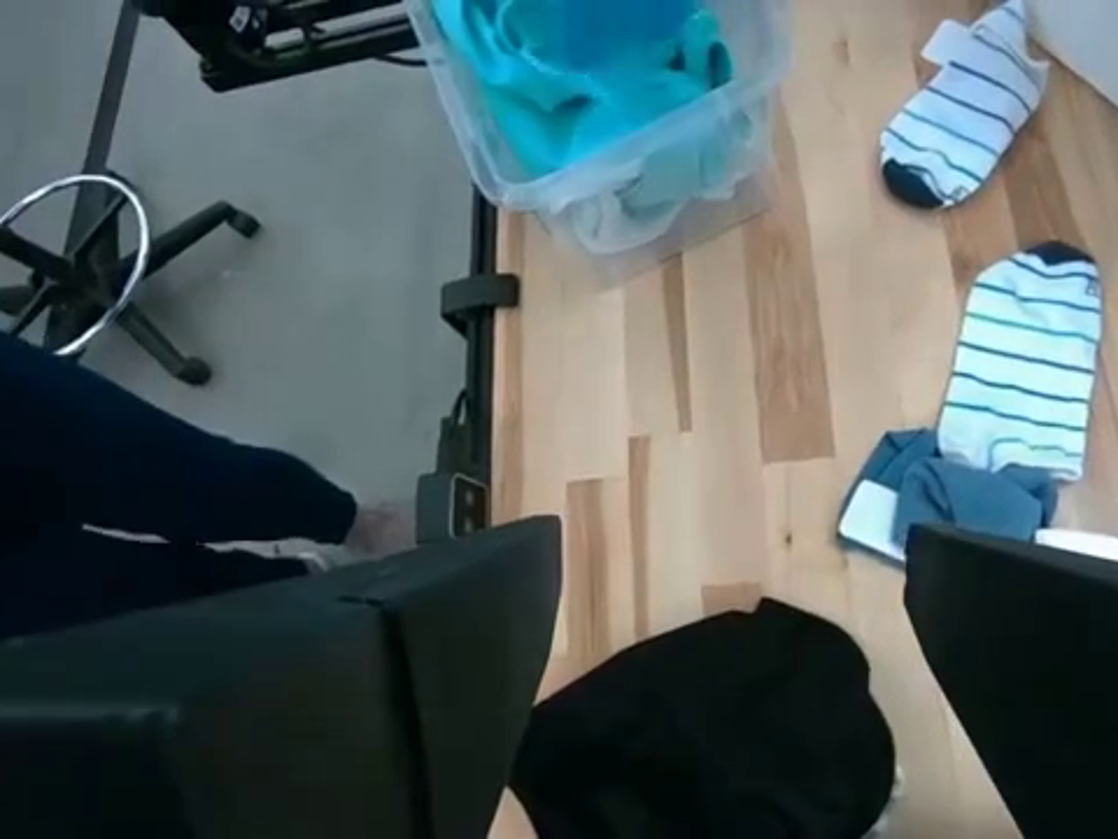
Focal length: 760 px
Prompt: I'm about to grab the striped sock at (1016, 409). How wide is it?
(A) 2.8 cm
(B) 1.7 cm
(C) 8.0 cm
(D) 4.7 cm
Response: (C) 8.0 cm

